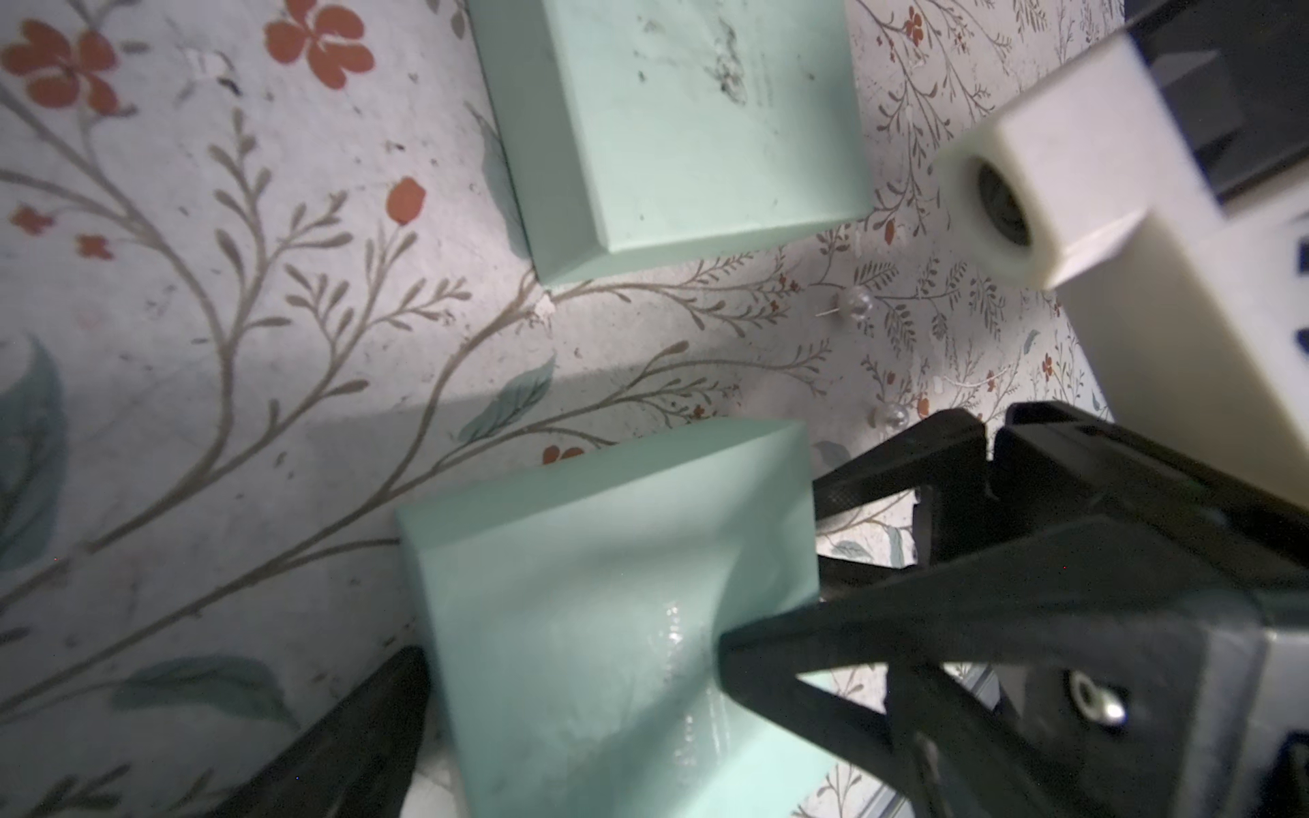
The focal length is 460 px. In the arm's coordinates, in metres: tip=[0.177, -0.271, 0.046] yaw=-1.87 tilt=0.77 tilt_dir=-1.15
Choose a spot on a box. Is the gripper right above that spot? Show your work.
Box: at (603, 566)
Spot straight below the gripper: (580, 613)
Gap right in the picture ≈ -0.015 m (measured parallel to the ground, though from here the point appears right of the landing spot)
Gap up in the picture ≈ 0.024 m
Picture right, in the arm's axes = (cos(yaw), sin(yaw)) = (cos(-1.87), sin(-1.87)) = (-0.295, -0.956)
Picture up, in the arm's axes = (-sin(yaw), cos(yaw)) = (0.956, -0.295)
Move = gap right · picture right + gap up · picture up = -0.015 · (-0.295, -0.956) + 0.024 · (0.956, -0.295) = (0.027, 0.007) m
New position = tip + move = (0.177, -0.271) + (0.027, 0.007) = (0.204, -0.264) m
Distance to move = √(0.027² + 0.007²) = 0.028 m
Lined up (within 0.02 m)? 0.028 ≥ 0.02, so no
